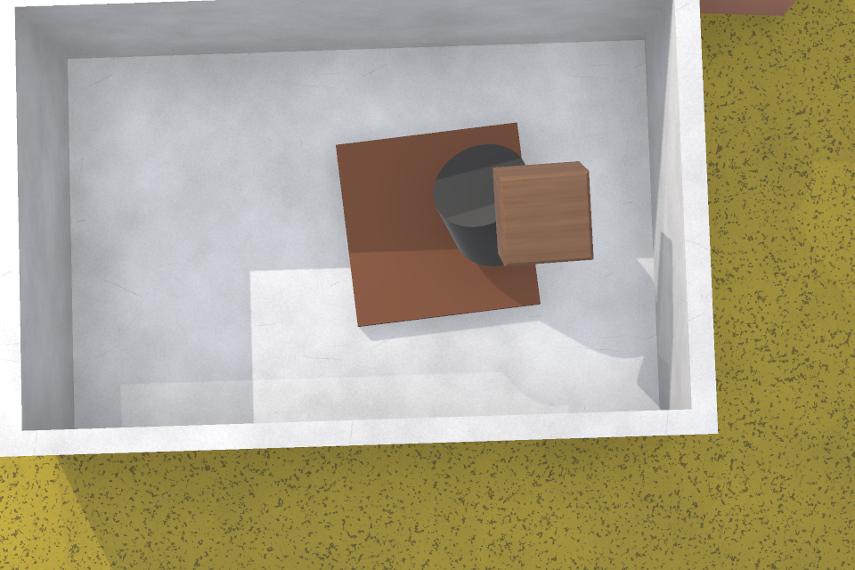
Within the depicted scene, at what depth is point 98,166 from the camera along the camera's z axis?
932mm

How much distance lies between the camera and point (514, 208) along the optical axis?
0.83 m

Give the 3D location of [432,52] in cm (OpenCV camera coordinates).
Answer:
(0.2, -11.3, 93.5)

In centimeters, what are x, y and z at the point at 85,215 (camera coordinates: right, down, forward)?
(-16.4, -3.4, 93.0)

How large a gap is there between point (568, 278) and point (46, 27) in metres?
0.27

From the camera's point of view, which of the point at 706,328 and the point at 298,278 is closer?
the point at 706,328

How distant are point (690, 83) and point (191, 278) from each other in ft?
0.86

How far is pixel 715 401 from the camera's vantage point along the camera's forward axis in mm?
805

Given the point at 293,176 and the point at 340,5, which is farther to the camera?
the point at 293,176

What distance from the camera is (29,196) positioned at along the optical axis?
2.746 ft

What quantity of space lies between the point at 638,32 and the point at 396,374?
0.20 m

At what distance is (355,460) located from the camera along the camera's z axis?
0.92 metres

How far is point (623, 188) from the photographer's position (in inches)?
36.60

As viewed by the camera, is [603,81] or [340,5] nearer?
[340,5]

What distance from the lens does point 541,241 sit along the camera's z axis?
0.83 m

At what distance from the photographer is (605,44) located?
935mm

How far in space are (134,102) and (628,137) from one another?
9.39 inches
